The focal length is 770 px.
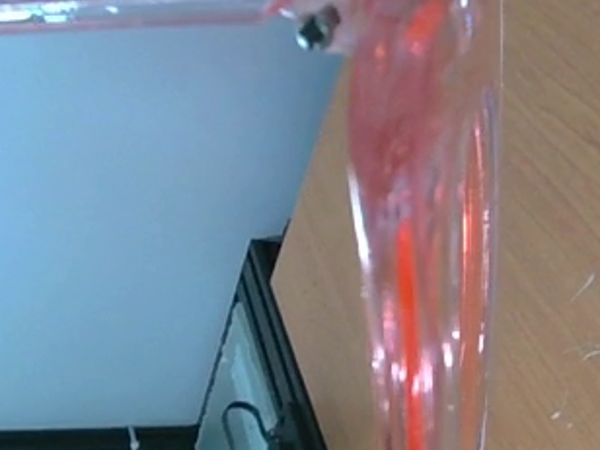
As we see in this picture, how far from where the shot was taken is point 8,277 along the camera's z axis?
0.765 m

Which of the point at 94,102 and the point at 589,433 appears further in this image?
the point at 94,102

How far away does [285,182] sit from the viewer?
761 millimetres

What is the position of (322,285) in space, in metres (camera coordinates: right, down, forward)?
(0.019, 0.049, 0.612)

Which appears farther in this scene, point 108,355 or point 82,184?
point 108,355

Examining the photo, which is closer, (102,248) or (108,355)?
(102,248)

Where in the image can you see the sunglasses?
[423, 234]

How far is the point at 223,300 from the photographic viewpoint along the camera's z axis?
32.87 inches

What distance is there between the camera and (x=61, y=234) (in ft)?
2.458

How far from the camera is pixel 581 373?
1.032ft

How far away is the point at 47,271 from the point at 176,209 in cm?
13.7

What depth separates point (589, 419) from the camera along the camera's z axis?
0.306 m

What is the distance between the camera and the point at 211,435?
877 mm

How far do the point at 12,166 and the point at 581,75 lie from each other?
1.689ft

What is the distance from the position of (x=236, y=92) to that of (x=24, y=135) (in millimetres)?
178

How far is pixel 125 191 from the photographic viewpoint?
28.93 inches

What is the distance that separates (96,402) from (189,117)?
37.2 cm

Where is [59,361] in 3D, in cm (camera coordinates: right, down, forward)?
(-25.1, 14.6, 84.0)
